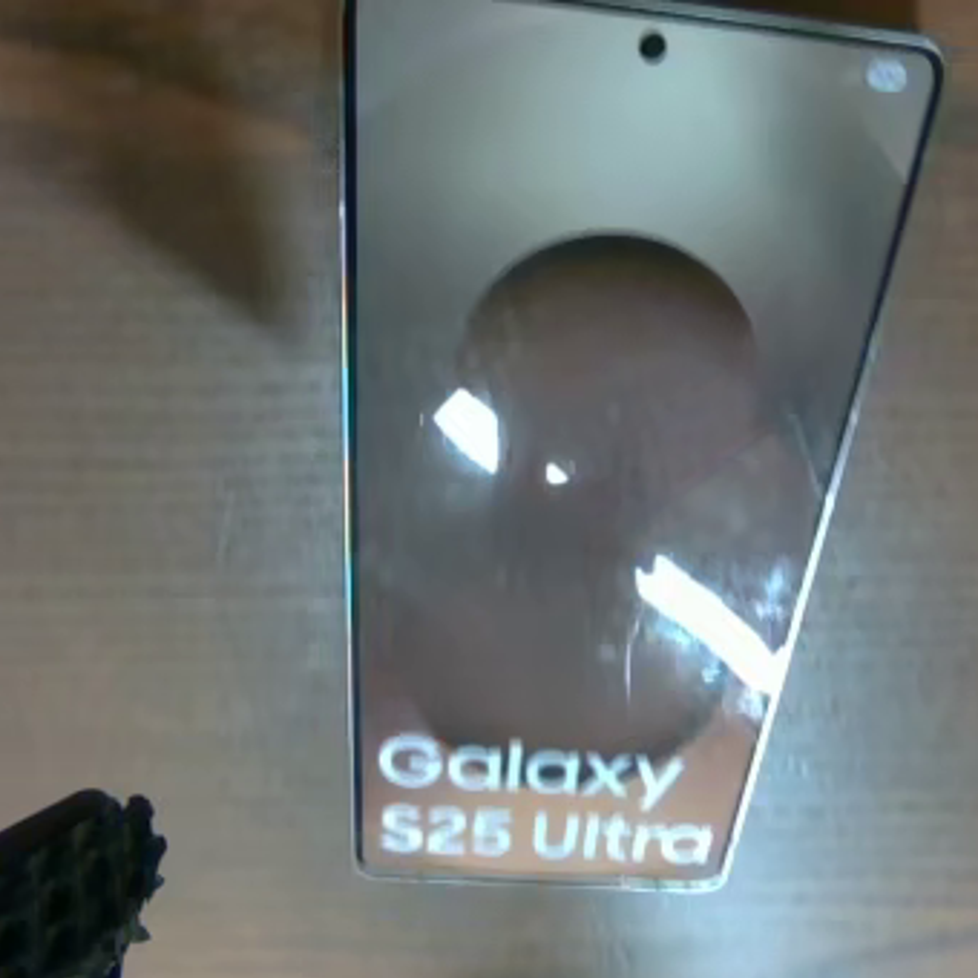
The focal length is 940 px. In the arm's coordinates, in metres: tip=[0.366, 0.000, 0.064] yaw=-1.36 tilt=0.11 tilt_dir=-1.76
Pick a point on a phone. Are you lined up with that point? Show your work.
Phone: at (614, 458)
Going straight down, the gripper lands at: (549, 539)
Error right in the image ≈ 0.010 m
Error up in the image ≈ 0.014 m
Image right, in the arm's axes = (cos(yaw), sin(yaw)) = (cos(-1.36), sin(-1.36)) = (0.209, -0.978)
Image up, in the arm's axes = (-sin(yaw), cos(yaw)) = (0.978, 0.209)
Move = error right * image right + error up * image up = 0.010 * (0.209, -0.978) + 0.014 * (0.978, 0.209) = (0.016, -0.007) m
New position = tip + move = (0.366, 0.000) + (0.016, -0.007) = (0.382, -0.007) m
Length of the move = sqrt(0.016^2 + (-0.007)^2) = 0.017 m
Lined up (within 0.02 m)? 0.017 < 0.02, so yes
